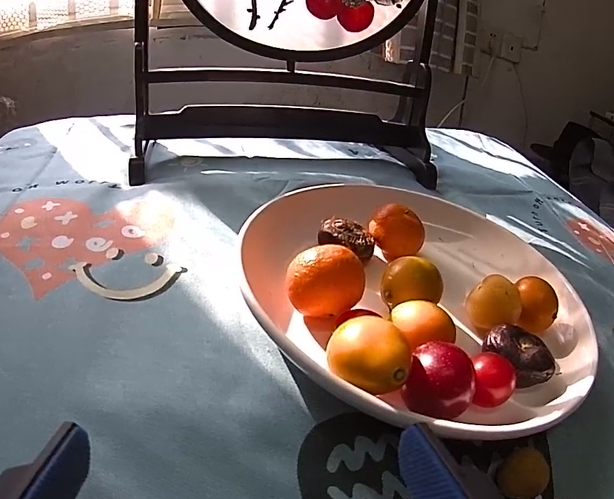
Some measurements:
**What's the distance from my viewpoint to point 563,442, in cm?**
That's 19.8cm.

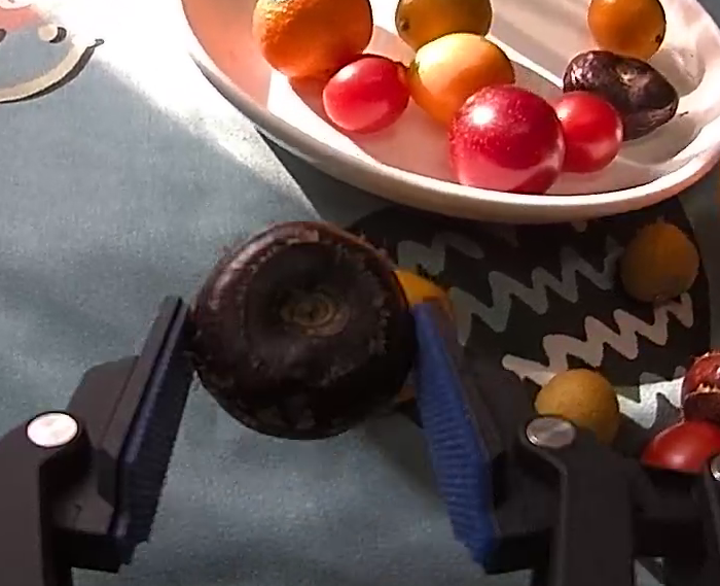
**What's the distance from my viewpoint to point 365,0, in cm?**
That's 21.7cm.

